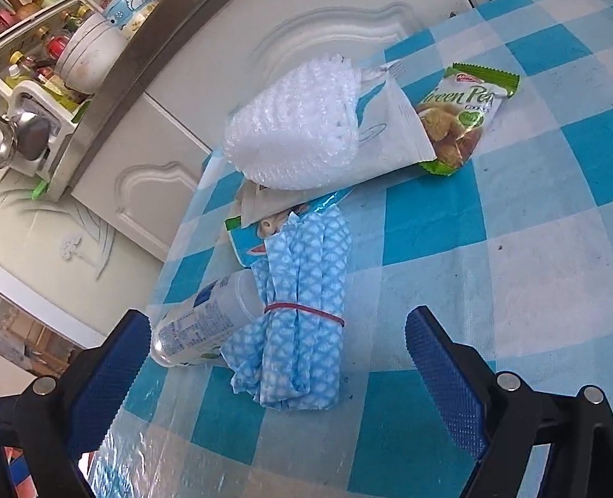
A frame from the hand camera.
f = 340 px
> Compute the depth of point [410, 476] in camera coordinates.
A. 27.5 cm B. 16.9 cm C. 10.4 cm
C. 10.4 cm
> Please identify which of point [270, 374] and point [428, 58] is nearest the camera.
A. point [270, 374] B. point [428, 58]
A. point [270, 374]
> What depth does the camera see point [331, 214] at?
A. 8.2 cm B. 17.5 cm C. 3.8 cm
B. 17.5 cm
> How far away does point [349, 428] sit from the point where this was shot?
A. 8.0 cm B. 13.3 cm C. 4.8 cm
B. 13.3 cm
> depth of point [250, 271]
A. 18.2 cm B. 34.4 cm
A. 18.2 cm
